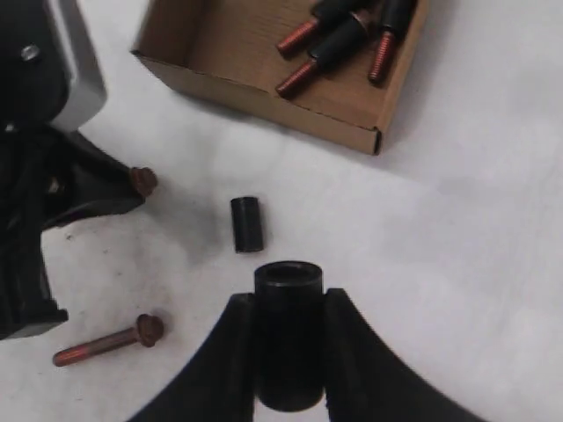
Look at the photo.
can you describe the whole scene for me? a pale surface has a copper-coloured bolt and a small black cylinder lying on it, with a brown cardboard box at the top holding copper-coloured pieces with black sleeves. black robot parts come in from the left, with another copper-coloured bolt head showing at the tip. at the bottom there's a dark rounded shape between black gripper parts.
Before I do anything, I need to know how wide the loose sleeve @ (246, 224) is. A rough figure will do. ~2 cm.
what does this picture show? a robot workspace seen from above, with copper-coloured bolts and black cylindrical sleeves on a white surface and in a cardboard box.
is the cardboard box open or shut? open
